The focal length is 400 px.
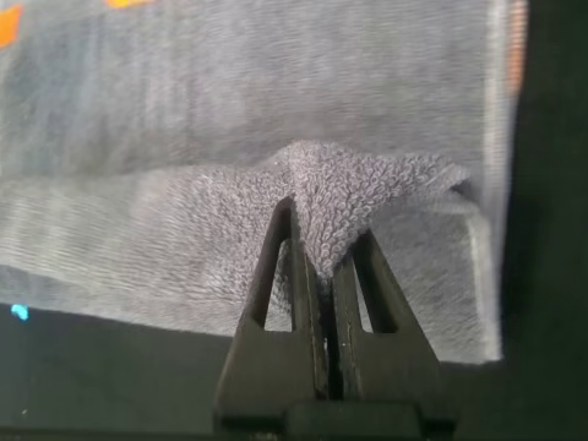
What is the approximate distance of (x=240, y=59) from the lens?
0.185 metres

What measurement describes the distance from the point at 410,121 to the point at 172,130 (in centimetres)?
11.6

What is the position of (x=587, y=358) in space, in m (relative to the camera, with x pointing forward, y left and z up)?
(0.153, -0.112, -0.053)

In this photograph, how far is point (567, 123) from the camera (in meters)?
0.148

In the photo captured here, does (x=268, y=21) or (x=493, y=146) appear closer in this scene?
(x=493, y=146)

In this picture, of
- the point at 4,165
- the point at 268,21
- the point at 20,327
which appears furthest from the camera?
the point at 20,327

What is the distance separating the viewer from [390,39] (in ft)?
0.528

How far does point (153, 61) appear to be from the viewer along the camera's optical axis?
20.4 centimetres

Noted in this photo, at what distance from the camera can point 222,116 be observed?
190mm

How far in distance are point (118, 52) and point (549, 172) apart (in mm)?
215

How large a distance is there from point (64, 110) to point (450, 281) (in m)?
0.228

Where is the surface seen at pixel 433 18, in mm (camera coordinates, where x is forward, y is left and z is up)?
(155, -54, 78)

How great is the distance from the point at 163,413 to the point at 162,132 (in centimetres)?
17.5

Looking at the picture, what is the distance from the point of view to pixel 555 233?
15.2 cm

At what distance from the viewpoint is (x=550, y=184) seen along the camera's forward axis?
5.96 inches

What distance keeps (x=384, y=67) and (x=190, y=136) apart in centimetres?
9.7

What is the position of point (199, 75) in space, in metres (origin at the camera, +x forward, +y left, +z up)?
(0.193, 0.046, 0.071)

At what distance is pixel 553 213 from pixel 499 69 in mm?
58

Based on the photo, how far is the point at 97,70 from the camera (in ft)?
0.727

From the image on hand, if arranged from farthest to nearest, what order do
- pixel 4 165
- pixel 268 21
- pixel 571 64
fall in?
pixel 4 165 → pixel 268 21 → pixel 571 64

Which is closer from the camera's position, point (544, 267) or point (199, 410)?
point (544, 267)

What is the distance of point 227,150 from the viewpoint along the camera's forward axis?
0.630 feet
